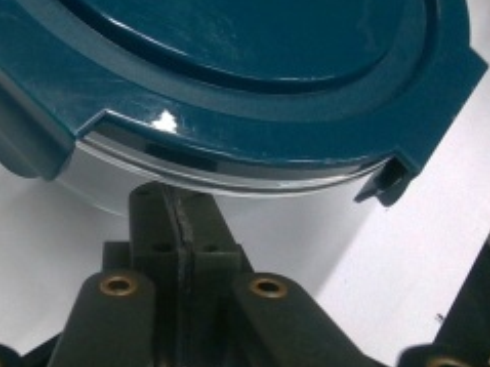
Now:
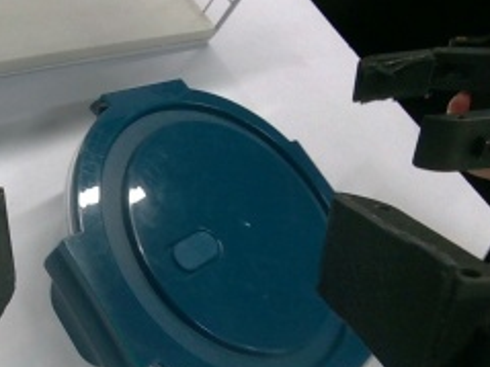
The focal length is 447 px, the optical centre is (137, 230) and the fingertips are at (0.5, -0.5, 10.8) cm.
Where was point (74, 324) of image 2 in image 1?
out of view
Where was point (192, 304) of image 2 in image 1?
[151, 27]
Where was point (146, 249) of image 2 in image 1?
out of view
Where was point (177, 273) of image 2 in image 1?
out of view
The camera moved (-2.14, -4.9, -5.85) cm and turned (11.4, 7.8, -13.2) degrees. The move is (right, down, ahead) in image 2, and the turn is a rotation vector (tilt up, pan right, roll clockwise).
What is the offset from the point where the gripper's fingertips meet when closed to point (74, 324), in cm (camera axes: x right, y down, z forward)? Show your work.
Match in image 1: out of view, so can't triangulate
Depth ~ 15.5 cm
Right of the camera = (x - centre x) * depth / focal length = (74 - 137) * 15.5 / 447 = -2.2 cm
Down from the camera = (y - centre y) * depth / focal length = (324 - 230) * 15.5 / 447 = 3.3 cm
Offset = (right, down, depth) - fingertips = (-2.2, 3.3, 15.5) - (0.5, -0.5, 10.8) = (-2.7, 3.8, 4.7) cm
Between the fingers? no
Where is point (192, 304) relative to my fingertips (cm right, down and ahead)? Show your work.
Match in image 1: (151, 27)
Lens distortion: small
Without the rotation = (151, 27) rotated by (-11.4, -7.8, 13.2) degrees = (125, 127)
Disparity in y = 127 - 304 = -177 px
Pixels from centre = 127 - 230 = -103 px
Depth = (focal length * move down - pixels from centre * move ahead) / disparity = (447 * (-4.9) - (-103) * (-5.85)) / (-177) = (-2190.3 - 602.55) / (-177) = -2792.85 / (-177) = 15.8 cm
Right of the camera = (x - centre x) * depth / focal length = (192 - 137) * 15.8 / 447 = 1.9 cm
Down from the camera = (y - centre y) * depth / focal length = (304 - 230) * 15.8 / 447 = 2.6 cm
Offset = (right, down, depth) - fingertips = (1.9, 2.6, 15.8) - (0.5, -0.5, 10.8) = (1.4, 3.1, 5.0) cm
Between the fingers? no
